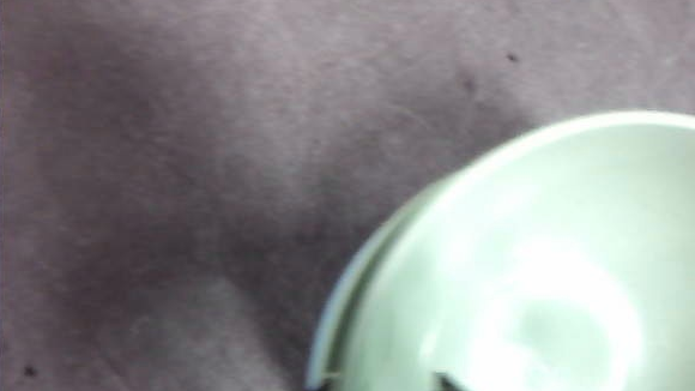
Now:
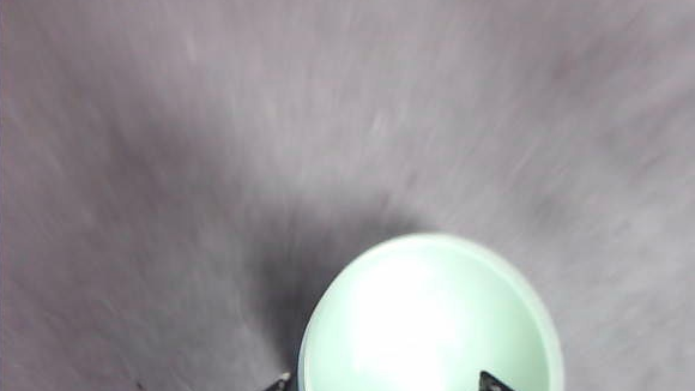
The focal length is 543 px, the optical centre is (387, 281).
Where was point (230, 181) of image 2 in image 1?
[213, 29]
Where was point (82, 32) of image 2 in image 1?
out of view
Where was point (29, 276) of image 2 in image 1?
out of view
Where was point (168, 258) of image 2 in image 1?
[96, 152]
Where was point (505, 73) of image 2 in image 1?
out of view
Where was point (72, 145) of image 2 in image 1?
out of view
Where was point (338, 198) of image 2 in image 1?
[392, 78]
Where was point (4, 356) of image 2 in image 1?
out of view
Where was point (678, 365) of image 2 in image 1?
out of view
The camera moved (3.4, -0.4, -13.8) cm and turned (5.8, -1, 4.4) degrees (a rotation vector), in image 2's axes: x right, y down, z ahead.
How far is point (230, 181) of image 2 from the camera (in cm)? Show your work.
In image 1: (213, 29)
Lens distortion: small
With the camera's turn undone = (213, 29) rotated by (-5.8, 1, -4.4) degrees = (214, 107)
Parallax in y = 107 - 181 = -74 px
Pixels from centre = 107 - 281 = -174 px
Depth = (focal length * move down - pixels from centre * move ahead) / parallax = (543 * (-0.4) - (-174) * (-13.8)) / (-74) = (-217.2 - 2401.2) / (-74) = -2618.4 / (-74) = 35.4 cm
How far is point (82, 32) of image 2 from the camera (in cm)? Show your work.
In image 1: out of view, so can't triangulate
Estimated depth ≈ 35.1 cm
